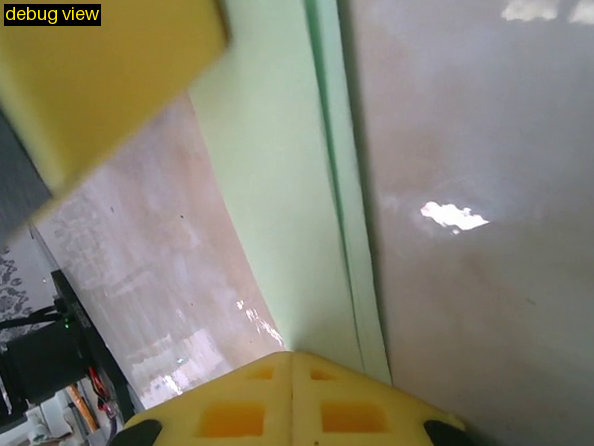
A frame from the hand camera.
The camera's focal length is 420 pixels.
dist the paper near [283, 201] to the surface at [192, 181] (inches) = 1.6
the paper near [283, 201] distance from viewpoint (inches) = 3.1
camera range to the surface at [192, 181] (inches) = 4.3
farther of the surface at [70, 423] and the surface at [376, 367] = surface at [70, 423]
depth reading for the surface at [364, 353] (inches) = 3.0
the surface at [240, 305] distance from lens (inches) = 4.3
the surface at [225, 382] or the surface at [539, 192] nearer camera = surface at [539, 192]
